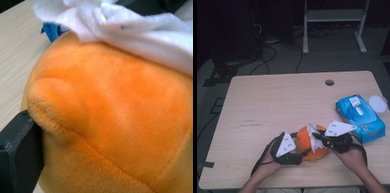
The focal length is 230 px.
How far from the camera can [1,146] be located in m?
0.068

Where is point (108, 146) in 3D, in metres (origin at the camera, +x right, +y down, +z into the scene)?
(0.004, 0.017, 0.076)

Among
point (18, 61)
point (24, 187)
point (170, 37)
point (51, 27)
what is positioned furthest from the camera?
point (18, 61)

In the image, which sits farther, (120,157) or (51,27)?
(51,27)

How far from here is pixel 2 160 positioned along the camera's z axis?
65 millimetres

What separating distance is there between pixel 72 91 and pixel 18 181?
33 millimetres

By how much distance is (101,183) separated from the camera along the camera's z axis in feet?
0.251

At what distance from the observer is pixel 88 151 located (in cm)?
7.7

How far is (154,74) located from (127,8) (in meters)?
0.030

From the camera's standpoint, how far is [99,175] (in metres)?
0.076

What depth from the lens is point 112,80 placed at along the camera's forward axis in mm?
82

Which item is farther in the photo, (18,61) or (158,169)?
(18,61)

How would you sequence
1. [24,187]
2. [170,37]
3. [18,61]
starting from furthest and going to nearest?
[18,61], [170,37], [24,187]

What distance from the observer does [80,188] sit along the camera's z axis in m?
0.080

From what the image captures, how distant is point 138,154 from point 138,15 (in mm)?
54

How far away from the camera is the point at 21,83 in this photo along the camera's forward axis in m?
0.296

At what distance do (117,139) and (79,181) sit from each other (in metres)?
0.021

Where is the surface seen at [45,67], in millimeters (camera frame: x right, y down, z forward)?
(-20, -11, 91)

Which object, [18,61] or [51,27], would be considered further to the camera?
[18,61]

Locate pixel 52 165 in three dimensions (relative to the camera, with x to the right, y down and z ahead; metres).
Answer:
(-0.016, 0.026, 0.085)

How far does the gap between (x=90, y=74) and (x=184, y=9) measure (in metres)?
0.059

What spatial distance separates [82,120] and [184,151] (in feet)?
0.122

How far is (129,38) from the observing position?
97 millimetres
